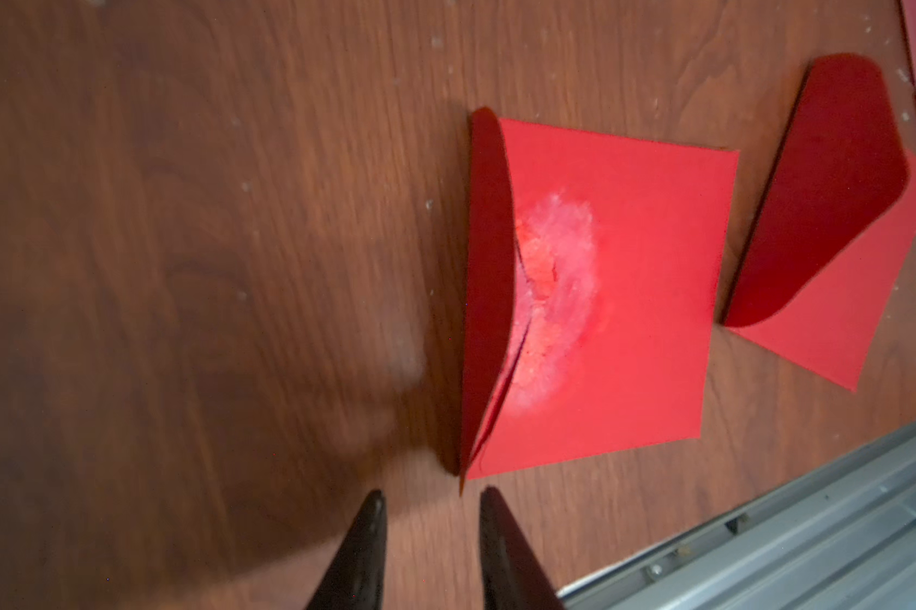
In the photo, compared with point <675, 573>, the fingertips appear higher.
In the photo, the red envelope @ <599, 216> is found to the right of the gripper.
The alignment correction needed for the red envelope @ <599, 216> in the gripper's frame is 6 centimeters right and 5 centimeters up.
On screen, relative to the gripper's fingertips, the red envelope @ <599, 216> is higher.
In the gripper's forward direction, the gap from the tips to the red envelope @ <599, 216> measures 6 centimeters.
